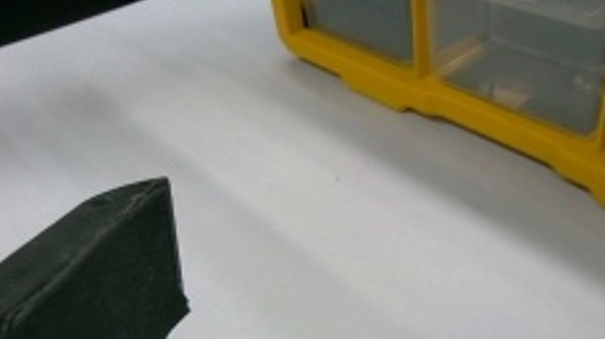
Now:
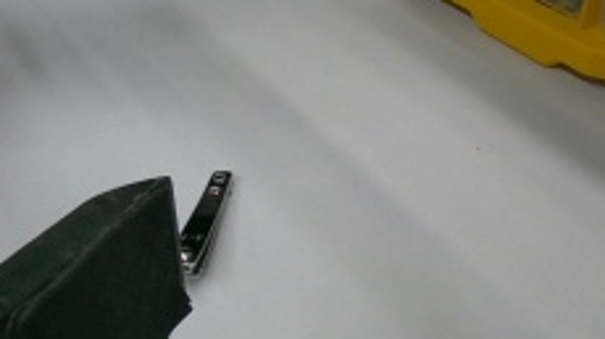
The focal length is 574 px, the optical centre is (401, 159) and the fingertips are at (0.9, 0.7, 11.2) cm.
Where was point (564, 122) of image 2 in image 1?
[408, 151]
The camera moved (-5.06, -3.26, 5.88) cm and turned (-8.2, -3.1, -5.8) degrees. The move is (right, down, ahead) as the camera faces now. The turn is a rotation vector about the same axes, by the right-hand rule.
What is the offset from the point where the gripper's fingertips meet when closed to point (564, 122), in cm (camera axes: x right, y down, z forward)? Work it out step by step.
In image 1: (408, 151)
Lens distortion: small
Corrected for the turn = (408, 151) rotated by (8.2, 3.1, 5.8) degrees = (444, 70)
Disparity in x = 444 - 564 = -120 px
Pixels from centre = 444 - 401 = 43 px
Depth = (focal length * move right - pixels from centre * move ahead) / disparity = (574 * (-5.06) - 43 * 5.88) / (-120) = (-2904.44 - 252.84) / (-120) = -3157.28 / (-120) = 26.3 cm
Right of the camera = (x - centre x) * depth / focal length = (564 - 401) * 26.3 / 574 = 7.5 cm
Down from the camera = (y - centre y) * depth / focal length = (122 - 159) * 26.3 / 574 = -1.7 cm
Offset = (right, down, depth) - fingertips = (7.5, -1.7, 26.3) - (0.9, 0.7, 11.2) = (6.6, -2.4, 15.1) cm
Between the fingers? no
